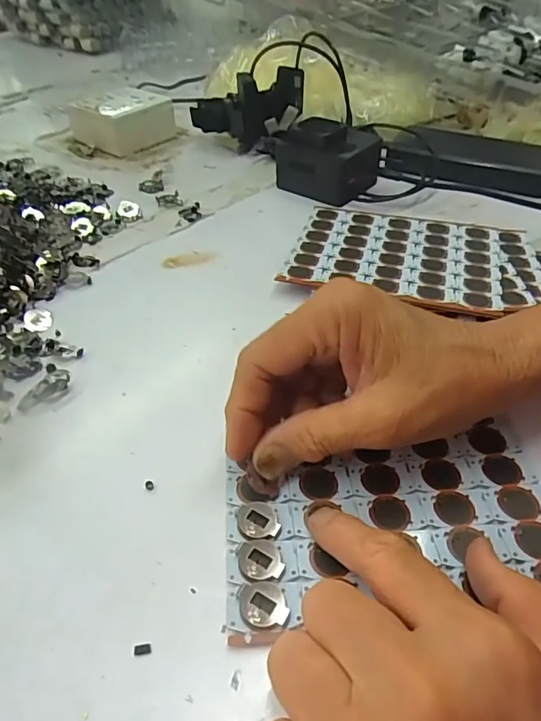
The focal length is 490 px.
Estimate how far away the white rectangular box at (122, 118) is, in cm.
55.9
